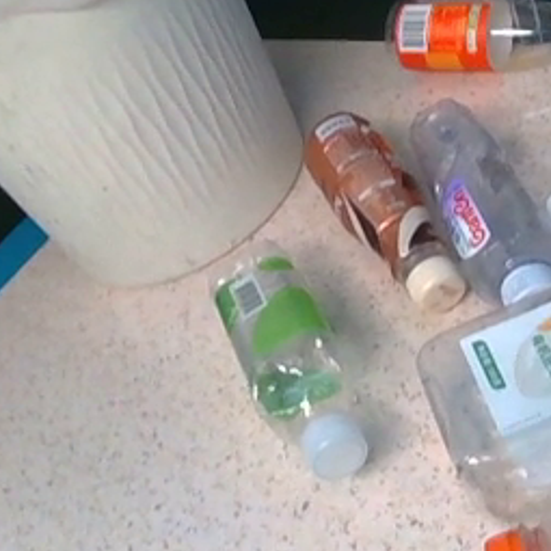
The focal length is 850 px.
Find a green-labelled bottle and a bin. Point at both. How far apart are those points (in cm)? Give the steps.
Green-labelled bottle: pixel (279, 353), depth ≈ 46.1 cm
Bin: pixel (111, 126), depth ≈ 54.4 cm
Gap across the image ≈ 16.8 cm
Depth gap = 54.4 - 46.1 = 8.3 cm
Straight-line distance = √(gap across the image² + depth gap²) = √(16.8² + 8.3²) = 18.7 cm
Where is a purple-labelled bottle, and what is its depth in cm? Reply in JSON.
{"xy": [478, 227], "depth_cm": 47.2}
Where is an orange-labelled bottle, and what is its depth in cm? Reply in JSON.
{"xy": [478, 33], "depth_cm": 63.0}
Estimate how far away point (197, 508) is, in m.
0.48
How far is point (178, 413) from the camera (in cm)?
53.8
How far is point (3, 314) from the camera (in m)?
0.71
